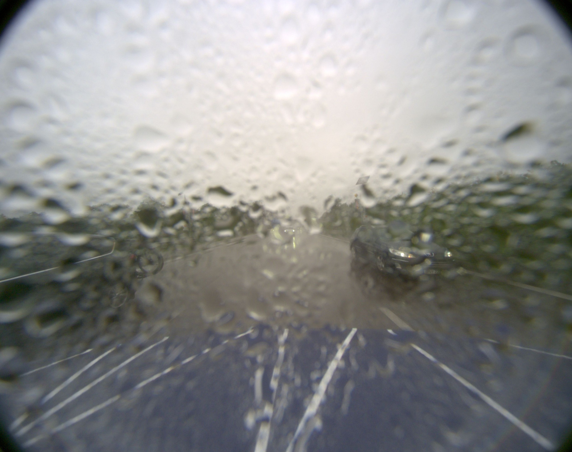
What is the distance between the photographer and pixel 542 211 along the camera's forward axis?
5666 mm

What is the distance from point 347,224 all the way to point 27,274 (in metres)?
24.3

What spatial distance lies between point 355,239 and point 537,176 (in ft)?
107

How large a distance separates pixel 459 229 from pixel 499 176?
34138 mm

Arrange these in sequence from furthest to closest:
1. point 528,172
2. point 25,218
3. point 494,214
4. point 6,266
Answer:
point 25,218 → point 528,172 → point 494,214 → point 6,266

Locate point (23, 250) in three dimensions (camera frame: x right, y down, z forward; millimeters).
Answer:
(-3475, 292, 2648)

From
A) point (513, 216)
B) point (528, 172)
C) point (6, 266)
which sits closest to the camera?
point (6, 266)

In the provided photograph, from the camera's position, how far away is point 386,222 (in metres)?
14.6

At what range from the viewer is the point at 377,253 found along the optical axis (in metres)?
7.50

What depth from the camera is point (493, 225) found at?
6851mm

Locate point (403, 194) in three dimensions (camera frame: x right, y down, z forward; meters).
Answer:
(32.15, -9.24, 55.36)

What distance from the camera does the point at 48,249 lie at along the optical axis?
2.95 metres

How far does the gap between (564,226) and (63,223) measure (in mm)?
28285

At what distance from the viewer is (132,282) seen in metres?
4.75

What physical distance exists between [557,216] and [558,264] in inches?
57.1

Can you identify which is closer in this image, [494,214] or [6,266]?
[6,266]

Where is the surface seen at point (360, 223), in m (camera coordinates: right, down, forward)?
(9.23, -0.60, 25.23)

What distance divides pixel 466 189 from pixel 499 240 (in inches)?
1329

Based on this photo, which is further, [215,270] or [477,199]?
[477,199]

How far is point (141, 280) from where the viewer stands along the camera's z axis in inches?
197

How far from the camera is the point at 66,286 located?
2.97 meters

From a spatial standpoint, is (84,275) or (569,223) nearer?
(84,275)

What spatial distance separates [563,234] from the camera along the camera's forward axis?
497 centimetres
